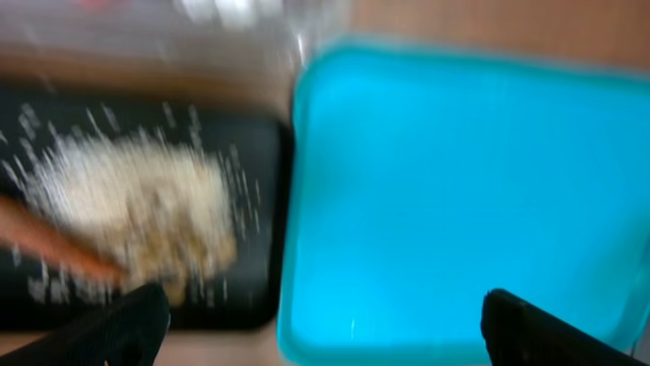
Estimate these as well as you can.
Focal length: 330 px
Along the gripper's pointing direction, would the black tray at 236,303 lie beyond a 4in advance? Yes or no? yes
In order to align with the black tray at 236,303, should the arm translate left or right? left
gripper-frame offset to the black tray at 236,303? 3.2in to the left, 6.3in down, 6.0in forward
